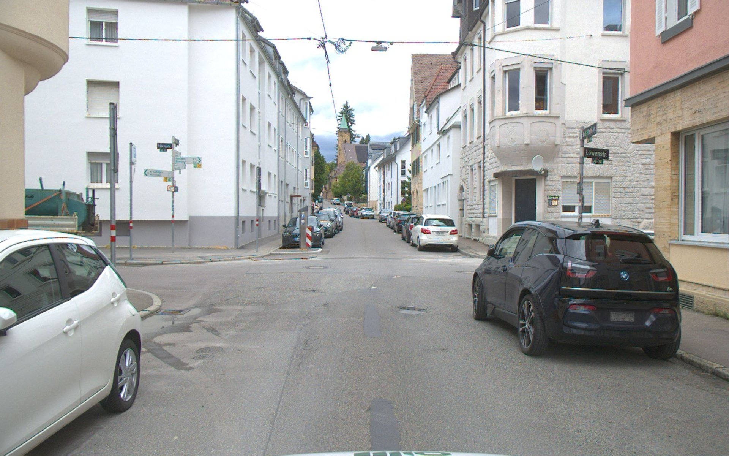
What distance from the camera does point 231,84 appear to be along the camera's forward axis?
2608 centimetres

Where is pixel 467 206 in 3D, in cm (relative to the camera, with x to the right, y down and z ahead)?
(553, -97, 3497)

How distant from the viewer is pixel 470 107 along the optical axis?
3408cm

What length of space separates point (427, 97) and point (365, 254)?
31.7 meters

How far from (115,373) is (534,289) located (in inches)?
191

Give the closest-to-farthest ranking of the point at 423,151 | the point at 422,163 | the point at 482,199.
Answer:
the point at 482,199
the point at 423,151
the point at 422,163

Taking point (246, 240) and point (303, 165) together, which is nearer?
point (246, 240)

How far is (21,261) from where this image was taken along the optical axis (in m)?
3.78

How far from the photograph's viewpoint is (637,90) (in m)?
13.2

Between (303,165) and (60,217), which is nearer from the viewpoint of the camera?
(60,217)

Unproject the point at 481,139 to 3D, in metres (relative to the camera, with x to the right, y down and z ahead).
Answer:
(5.64, -4.12, 31.24)

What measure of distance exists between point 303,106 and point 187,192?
3430cm

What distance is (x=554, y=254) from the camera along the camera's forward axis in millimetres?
7365

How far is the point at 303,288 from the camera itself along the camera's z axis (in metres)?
13.7

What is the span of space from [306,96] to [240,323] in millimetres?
50387

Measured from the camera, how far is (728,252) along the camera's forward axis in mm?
9947

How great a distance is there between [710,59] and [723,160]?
169 cm

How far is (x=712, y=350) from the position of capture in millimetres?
7492

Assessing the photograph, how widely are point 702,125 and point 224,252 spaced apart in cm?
1833

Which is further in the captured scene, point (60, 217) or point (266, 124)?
point (266, 124)

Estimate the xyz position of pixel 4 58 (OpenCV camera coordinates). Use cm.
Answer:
(-561, -243, 940)

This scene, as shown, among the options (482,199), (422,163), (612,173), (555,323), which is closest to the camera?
(555,323)

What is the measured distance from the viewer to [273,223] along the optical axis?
37323 mm
